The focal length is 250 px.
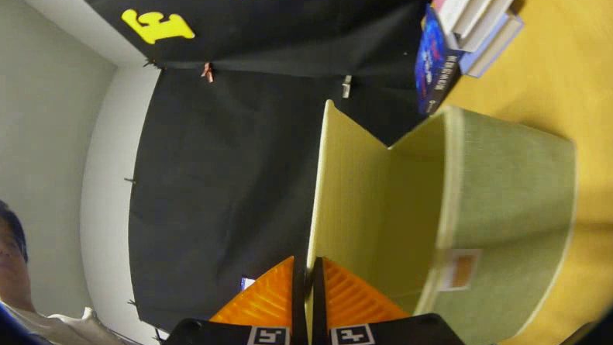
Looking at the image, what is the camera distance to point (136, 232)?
1.149 m

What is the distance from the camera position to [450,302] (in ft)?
0.479

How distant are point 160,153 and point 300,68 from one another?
87.7 centimetres

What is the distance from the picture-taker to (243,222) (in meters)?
1.046

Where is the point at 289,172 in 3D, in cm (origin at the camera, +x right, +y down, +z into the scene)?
(-6.9, 0.1, 103.1)

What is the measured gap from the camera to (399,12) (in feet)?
2.010

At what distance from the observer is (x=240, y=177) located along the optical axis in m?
1.071

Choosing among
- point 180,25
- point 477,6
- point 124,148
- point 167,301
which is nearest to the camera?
point 477,6

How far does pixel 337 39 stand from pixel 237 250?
42.18 inches

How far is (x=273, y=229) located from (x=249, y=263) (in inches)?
8.62

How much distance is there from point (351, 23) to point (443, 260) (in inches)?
34.28

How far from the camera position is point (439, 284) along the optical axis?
0.148m

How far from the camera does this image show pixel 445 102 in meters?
0.490

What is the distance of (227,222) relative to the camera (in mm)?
1061

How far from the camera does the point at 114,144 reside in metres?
1.705

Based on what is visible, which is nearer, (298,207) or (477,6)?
(477,6)

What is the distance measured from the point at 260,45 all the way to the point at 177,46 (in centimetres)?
45.8

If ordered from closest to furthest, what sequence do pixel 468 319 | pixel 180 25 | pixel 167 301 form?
pixel 468 319, pixel 180 25, pixel 167 301

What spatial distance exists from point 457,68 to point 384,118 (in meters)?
0.587

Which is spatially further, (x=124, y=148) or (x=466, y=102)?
(x=124, y=148)

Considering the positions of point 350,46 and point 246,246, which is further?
point 246,246

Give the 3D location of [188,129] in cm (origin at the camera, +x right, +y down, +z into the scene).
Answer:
(-59.6, -23.7, 117.1)

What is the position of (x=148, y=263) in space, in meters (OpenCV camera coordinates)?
(-0.852, 0.588, 1.104)
